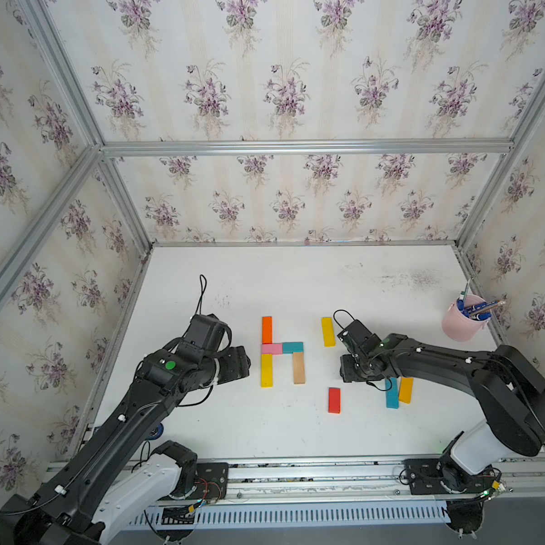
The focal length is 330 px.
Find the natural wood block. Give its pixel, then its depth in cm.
(299, 362), 92.5 cm
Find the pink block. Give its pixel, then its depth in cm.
(266, 347), 96.8 cm
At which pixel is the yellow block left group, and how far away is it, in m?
(267, 360), 0.933 m
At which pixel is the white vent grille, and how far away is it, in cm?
(143, 516), 70.2 cm
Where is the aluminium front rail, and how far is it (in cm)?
(527, 476), 77.2 cm
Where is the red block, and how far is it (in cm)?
(334, 393), 86.9 cm
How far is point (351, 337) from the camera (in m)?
0.733
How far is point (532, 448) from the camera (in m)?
0.446
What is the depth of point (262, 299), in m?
1.077
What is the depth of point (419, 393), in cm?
87.1
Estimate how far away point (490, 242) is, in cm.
111.8
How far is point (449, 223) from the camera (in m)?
1.226
